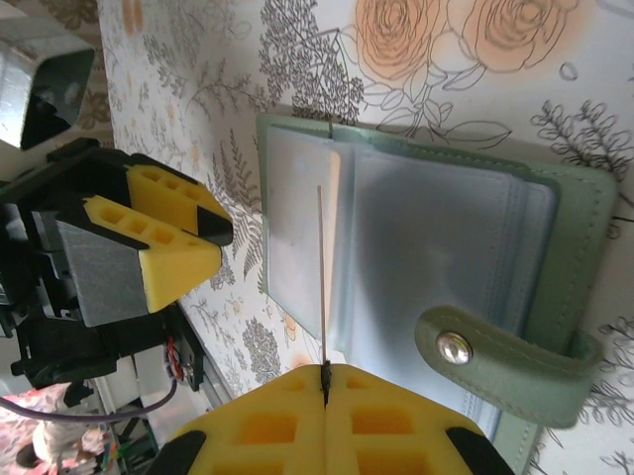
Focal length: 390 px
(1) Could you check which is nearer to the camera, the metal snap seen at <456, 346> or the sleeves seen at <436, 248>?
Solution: metal snap
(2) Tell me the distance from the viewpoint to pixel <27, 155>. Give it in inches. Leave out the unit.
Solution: 7.4
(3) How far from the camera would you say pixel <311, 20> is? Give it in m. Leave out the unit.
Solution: 0.159
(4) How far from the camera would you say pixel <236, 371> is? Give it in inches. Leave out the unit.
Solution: 12.9
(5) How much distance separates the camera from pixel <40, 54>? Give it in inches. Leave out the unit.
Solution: 5.4
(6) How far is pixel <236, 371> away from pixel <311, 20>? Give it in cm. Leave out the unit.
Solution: 27.4
